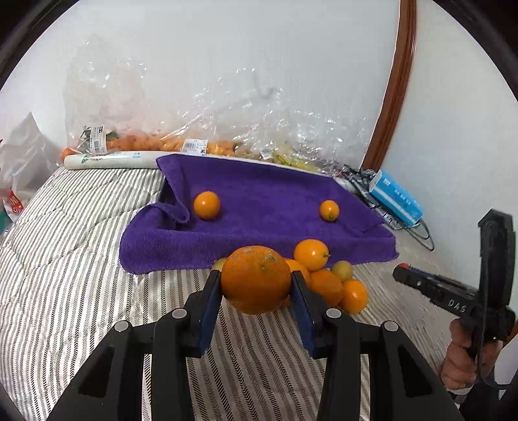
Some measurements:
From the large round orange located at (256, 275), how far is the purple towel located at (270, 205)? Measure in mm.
212 millimetres.
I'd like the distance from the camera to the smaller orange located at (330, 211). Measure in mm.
297 millimetres.
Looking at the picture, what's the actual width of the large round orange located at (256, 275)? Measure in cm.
4.0 centimetres.
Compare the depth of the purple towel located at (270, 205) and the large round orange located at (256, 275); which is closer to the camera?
The large round orange.
